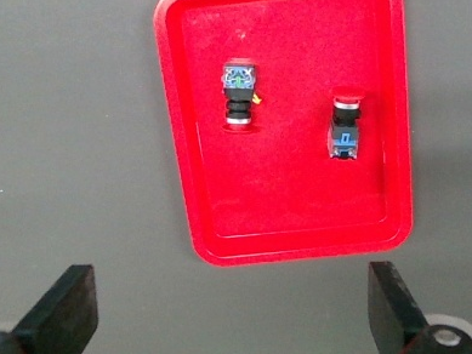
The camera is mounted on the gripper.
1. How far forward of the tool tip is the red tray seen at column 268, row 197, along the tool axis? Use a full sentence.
Depth-wise, along the approach, the red tray seen at column 268, row 197 lies in front of the fingers by 412 mm.
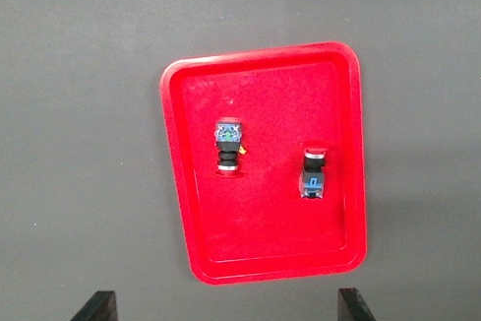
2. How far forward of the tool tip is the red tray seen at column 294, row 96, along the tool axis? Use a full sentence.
Depth-wise, along the approach, the red tray seen at column 294, row 96 lies in front of the fingers by 385 mm.
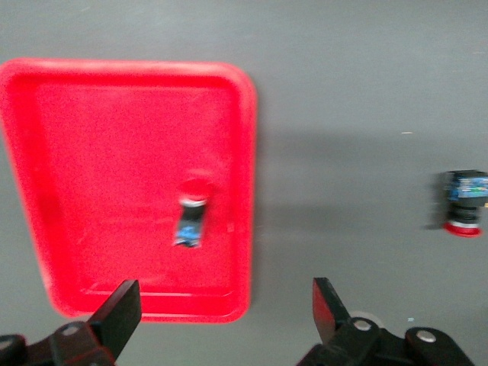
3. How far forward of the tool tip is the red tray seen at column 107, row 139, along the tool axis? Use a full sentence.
Depth-wise, along the approach, the red tray seen at column 107, row 139 lies in front of the fingers by 188 mm.
